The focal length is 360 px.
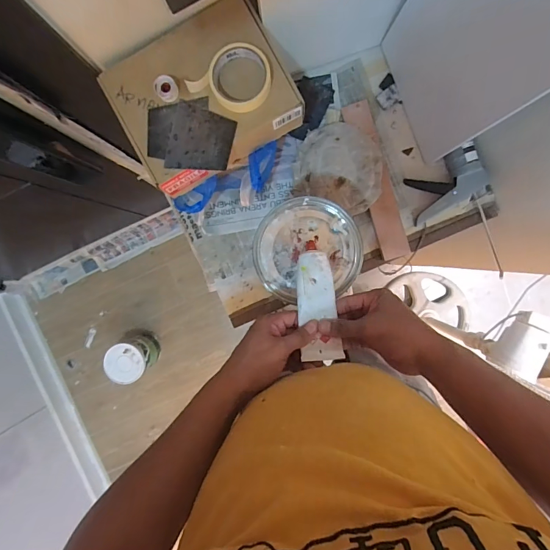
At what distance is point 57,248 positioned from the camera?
5.684 feet

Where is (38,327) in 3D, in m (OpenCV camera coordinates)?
(-1.180, 0.263, 1.786)

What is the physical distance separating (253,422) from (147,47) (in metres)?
0.588

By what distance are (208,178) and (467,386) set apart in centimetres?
50.4

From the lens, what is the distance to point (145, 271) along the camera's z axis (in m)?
1.782

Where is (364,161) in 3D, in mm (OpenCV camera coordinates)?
(174, -221, 697)

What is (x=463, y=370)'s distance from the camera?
36.4 centimetres

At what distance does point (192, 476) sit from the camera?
1.182ft

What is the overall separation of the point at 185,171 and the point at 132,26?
220 mm

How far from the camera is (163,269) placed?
1.779m

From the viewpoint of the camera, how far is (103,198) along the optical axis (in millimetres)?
1491

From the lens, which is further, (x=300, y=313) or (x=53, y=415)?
(x=53, y=415)

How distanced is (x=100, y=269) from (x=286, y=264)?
151.7 centimetres

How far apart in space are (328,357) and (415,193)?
0.439 meters

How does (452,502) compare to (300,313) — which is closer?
(452,502)

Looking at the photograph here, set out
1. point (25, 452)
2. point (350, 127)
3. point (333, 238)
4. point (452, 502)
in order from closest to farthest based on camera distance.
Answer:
1. point (452, 502)
2. point (333, 238)
3. point (350, 127)
4. point (25, 452)

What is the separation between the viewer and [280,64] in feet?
1.830

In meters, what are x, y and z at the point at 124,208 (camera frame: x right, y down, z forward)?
(-0.662, -0.294, 1.577)

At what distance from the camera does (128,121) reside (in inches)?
22.75

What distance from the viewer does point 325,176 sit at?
0.707 metres

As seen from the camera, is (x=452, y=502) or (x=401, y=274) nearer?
(x=452, y=502)

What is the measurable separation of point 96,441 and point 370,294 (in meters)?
1.793

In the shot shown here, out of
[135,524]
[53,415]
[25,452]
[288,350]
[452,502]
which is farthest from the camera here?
[53,415]
